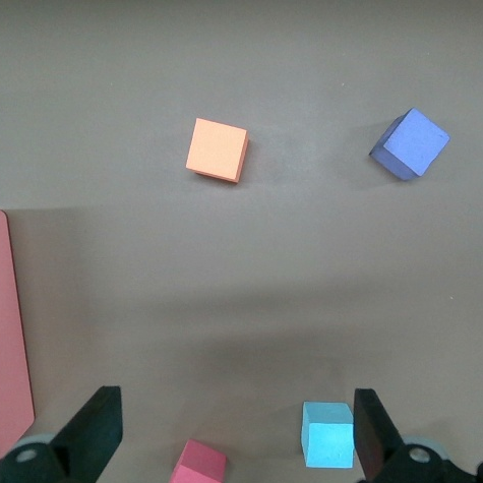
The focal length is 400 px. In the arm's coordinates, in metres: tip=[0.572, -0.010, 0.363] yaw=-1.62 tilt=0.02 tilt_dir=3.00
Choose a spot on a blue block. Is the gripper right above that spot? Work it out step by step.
Blue block: at (414, 141)
Spot straight below the gripper: (257, 264)
Error right in the picture: about 0.187 m
Error up in the picture: about 0.149 m
Picture right, in the arm's axes = (cos(yaw), sin(yaw)) = (cos(-1.62), sin(-1.62)) = (-0.049, -0.999)
Picture up, in the arm's axes = (-sin(yaw), cos(yaw)) = (0.999, -0.049)
Move = error right * picture right + error up * picture up = 0.187 * (-0.049, -0.999) + 0.149 * (0.999, -0.049) = (0.140, -0.194) m
Target = tip + move = (0.572, -0.010) + (0.140, -0.194) = (0.712, -0.204) m
Distance to move = sqrt(0.140^2 + (-0.194)^2) = 0.239 m
Lined up (within 0.02 m)? 0.239 >= 0.02, so no
